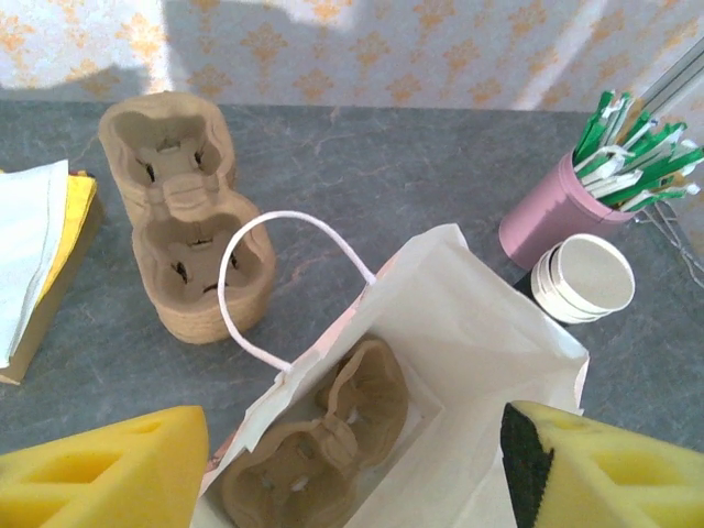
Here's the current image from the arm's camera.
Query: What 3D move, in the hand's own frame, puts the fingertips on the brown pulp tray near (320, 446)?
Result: Left 27 mm, down 235 mm and forward 201 mm.
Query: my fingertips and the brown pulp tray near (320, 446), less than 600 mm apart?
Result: Yes.
